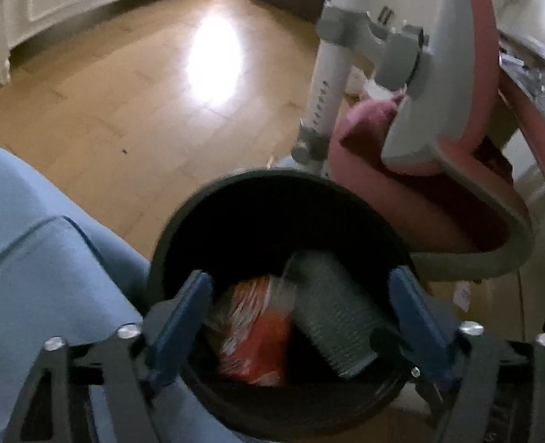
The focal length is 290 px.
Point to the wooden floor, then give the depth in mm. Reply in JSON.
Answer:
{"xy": [130, 93], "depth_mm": 942}

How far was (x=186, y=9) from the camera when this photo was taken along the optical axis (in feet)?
4.953

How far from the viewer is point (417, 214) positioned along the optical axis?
415 millimetres

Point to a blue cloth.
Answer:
(18, 260)

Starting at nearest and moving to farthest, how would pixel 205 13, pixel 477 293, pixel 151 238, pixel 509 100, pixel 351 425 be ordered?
pixel 351 425 < pixel 509 100 < pixel 151 238 < pixel 477 293 < pixel 205 13

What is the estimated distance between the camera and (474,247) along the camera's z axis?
369mm

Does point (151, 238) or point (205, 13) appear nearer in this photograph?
point (151, 238)

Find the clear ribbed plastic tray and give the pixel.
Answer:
(334, 326)

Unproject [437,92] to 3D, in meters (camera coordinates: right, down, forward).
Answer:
(0.219, -0.171, 0.307)

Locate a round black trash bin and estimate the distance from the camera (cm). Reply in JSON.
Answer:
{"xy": [177, 224], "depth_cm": 25.0}

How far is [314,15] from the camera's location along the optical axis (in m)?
1.884

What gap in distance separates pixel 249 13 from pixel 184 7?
0.500 metres

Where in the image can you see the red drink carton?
(256, 329)

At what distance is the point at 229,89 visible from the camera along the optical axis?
111.9 cm

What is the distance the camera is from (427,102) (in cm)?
33.5

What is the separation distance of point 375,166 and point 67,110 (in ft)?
3.479

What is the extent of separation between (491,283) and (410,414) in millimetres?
471

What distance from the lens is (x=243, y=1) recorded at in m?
1.883

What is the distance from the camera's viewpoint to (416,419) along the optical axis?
0.603 metres

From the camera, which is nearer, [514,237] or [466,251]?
[514,237]

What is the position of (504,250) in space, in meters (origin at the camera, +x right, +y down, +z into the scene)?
(0.335, 0.050, 0.314)

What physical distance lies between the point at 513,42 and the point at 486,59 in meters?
0.226
